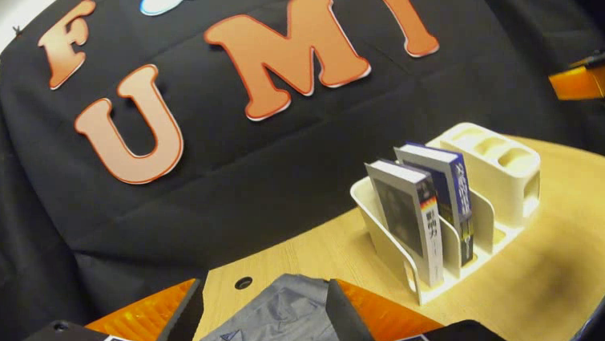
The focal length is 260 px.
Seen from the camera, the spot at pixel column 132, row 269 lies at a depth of 72.4 cm.
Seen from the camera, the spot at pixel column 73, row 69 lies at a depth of 49.2 cm.
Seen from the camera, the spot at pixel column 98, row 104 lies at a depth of 54.4 cm.
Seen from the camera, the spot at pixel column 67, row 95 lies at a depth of 50.9 cm.
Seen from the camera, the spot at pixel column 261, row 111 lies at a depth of 62.6 cm.
